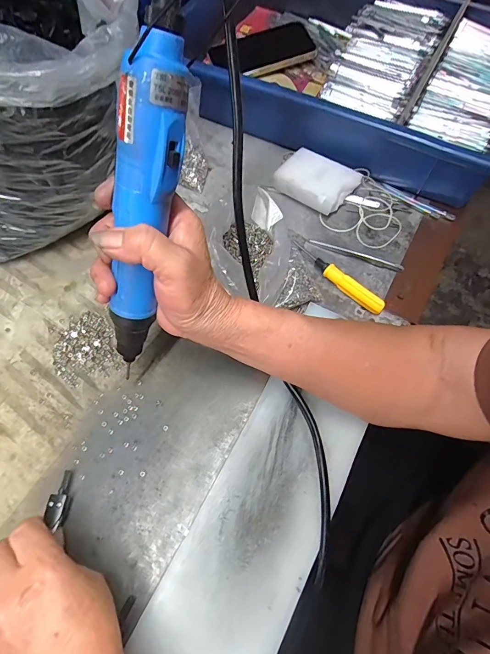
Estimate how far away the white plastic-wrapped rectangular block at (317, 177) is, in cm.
43.2
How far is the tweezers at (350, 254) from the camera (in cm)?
40.0
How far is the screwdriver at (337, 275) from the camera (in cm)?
37.8
